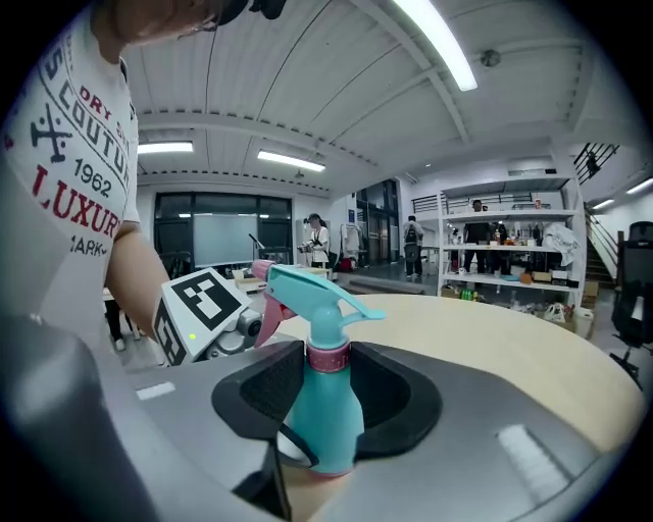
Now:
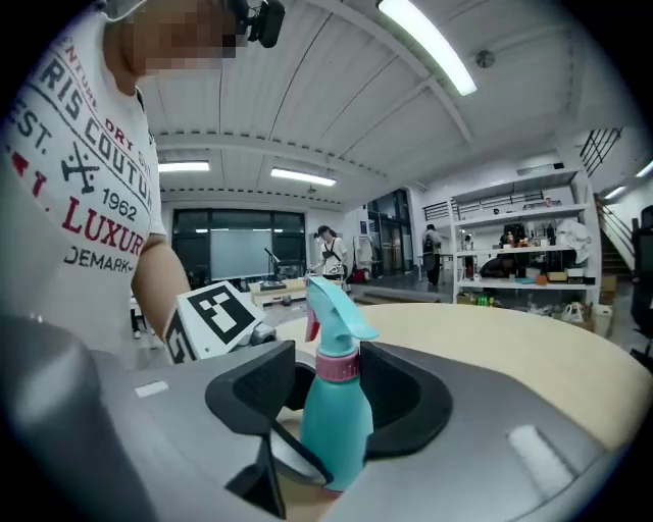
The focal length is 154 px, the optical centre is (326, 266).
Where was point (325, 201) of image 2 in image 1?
[313, 187]
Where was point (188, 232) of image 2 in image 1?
[170, 217]
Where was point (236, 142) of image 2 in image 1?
[222, 122]
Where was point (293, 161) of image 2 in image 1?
[281, 144]
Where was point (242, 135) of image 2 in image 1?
[229, 114]
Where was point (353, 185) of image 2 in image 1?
[343, 172]
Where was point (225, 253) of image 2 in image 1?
[209, 239]
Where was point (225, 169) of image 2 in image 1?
[210, 150]
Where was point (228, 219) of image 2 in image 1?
[211, 203]
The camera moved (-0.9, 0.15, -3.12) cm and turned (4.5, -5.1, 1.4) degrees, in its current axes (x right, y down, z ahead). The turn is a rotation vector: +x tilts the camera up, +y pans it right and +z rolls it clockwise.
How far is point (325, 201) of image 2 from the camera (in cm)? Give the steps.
Match in image 1: (313, 187)
Lens distortion: small
Corrected for the turn = (313, 187) rotated by (-4.5, 5.1, -1.4) degrees = (325, 202)
Disparity in y = 202 − 201 = 1 px, too small to triangulate
Depth ≈ 440.2 cm
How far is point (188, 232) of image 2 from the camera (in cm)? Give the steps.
Match in image 1: (170, 217)
Lens distortion: too large to triangulate
Depth ≈ 305.4 cm
